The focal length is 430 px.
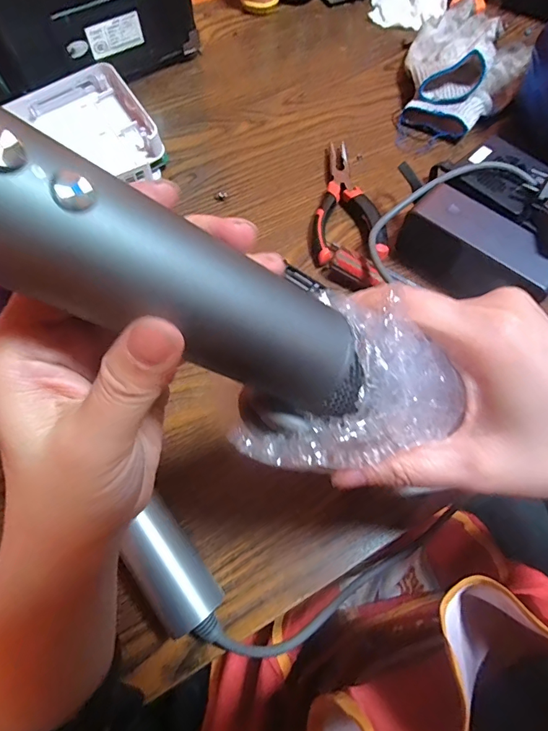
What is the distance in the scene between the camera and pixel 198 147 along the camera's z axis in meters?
0.46

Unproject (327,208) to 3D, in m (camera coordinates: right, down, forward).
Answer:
(0.052, -0.153, 0.413)

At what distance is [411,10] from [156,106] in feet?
1.23

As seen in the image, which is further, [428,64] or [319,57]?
[319,57]

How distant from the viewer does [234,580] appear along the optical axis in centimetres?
29.1

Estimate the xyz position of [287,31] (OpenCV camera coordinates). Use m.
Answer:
(0.017, -0.445, 0.563)

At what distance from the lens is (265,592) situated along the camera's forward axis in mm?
287

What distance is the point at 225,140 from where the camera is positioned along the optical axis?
18.15 inches

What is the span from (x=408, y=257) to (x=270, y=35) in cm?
40.0

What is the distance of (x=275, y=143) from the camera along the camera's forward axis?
46.1 cm

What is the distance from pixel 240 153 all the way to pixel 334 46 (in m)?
0.23

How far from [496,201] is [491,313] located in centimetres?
28.4

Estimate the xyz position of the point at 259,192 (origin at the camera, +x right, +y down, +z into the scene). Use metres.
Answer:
(-0.015, -0.176, 0.433)

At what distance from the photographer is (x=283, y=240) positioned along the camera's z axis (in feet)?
1.35

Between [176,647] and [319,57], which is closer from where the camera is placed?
[176,647]

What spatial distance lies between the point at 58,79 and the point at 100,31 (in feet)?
0.22

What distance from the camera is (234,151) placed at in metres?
0.45

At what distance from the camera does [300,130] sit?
470 mm

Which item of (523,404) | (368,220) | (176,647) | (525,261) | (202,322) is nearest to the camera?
(202,322)

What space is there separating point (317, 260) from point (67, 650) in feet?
1.10

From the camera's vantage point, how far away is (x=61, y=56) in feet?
1.42

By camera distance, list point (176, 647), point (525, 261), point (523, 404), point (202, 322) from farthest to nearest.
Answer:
point (525, 261) → point (176, 647) → point (523, 404) → point (202, 322)

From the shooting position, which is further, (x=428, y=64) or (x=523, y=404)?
(x=428, y=64)
